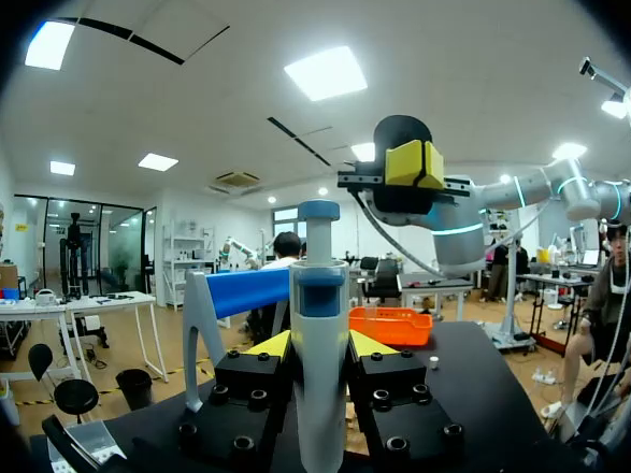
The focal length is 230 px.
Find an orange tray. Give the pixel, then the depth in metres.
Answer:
(390, 324), 0.642 metres

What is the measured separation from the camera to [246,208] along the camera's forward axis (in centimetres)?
604.8

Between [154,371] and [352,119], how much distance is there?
3.440 metres

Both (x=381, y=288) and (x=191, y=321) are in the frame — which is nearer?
(x=191, y=321)

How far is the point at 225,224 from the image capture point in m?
5.387

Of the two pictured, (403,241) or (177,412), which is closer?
(177,412)

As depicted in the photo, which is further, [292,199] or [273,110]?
[292,199]

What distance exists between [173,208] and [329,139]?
357.1 centimetres

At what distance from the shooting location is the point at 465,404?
0.272 meters

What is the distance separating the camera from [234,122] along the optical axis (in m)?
2.413

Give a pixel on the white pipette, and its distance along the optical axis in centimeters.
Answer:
[319, 344], 8.9 centimeters

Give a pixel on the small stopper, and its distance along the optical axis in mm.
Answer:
[432, 361], 453 mm

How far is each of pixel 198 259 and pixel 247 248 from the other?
85.70 inches

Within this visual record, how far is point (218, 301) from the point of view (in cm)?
30.3

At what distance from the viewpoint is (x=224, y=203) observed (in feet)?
17.813

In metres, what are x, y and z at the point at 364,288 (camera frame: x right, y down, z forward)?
(0.695, 0.730, 3.097)

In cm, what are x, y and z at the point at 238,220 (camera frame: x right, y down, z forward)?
(-203.1, -42.1, 576.3)

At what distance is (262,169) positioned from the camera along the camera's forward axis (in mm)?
3969

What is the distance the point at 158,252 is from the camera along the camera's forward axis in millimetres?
4048

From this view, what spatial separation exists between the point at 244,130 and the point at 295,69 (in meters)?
1.298
